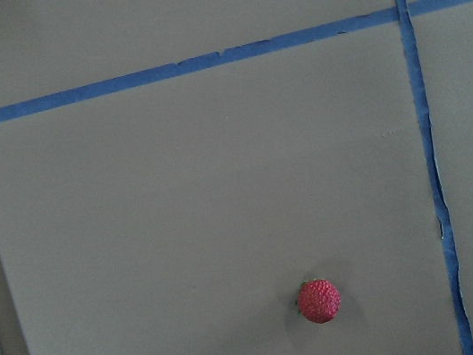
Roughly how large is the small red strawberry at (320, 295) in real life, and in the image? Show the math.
True size ~ 3.0 cm
Edge pixels: (314, 321), (324, 280)
Size in pixels = sqrt((324 - 314)**2 + (321 - 280)**2) = 42 px
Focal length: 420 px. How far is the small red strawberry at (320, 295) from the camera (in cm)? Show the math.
Depth = focal length * true size / size in pixels = 420 * 3.0 / 42 = 30.0 cm
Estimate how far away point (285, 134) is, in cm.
30.2
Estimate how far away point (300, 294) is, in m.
0.302
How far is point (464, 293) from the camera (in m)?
0.318
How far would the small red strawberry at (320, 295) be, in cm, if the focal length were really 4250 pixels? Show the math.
Depth = focal length * true size / size in pixels = 4250 * 3.0 / 42 = 303.6 cm
